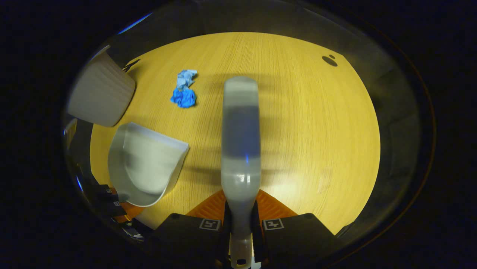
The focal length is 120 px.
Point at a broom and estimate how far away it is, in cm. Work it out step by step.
Position in the image: (240, 134)
Edge pixels: (221, 172), (261, 172)
Span in the image = 261 - 221 = 40 px
True span ~ 3.7 cm
Depth = focal length * true span / span in the image = 120 * 3.7 / 40 = 11.1 cm
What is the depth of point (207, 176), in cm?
18.6
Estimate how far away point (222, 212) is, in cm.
8.6
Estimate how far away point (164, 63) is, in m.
0.248
